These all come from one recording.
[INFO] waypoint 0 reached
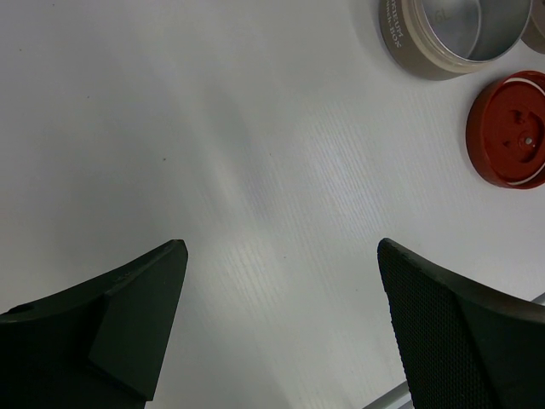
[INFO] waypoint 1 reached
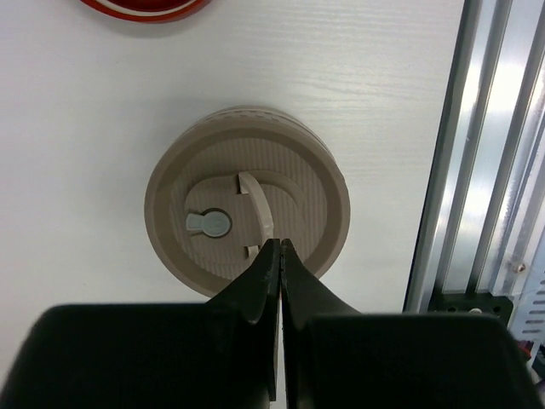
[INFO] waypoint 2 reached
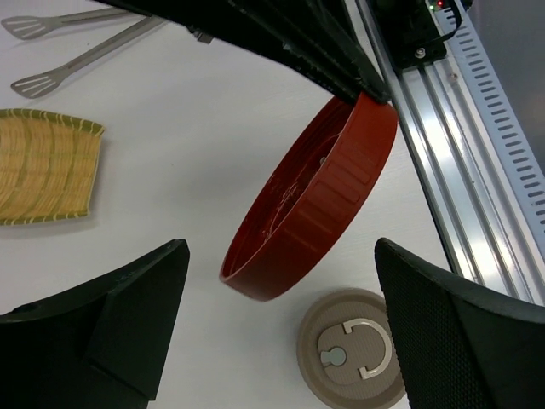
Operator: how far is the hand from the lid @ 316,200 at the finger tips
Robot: 4.6cm
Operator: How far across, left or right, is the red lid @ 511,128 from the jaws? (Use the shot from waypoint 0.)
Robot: 23.9cm right
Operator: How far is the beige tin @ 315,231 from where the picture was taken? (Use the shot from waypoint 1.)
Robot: 19.3cm
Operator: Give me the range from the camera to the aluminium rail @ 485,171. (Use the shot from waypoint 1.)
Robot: 24.5cm
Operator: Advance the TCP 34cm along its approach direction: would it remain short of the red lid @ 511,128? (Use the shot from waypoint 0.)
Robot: no
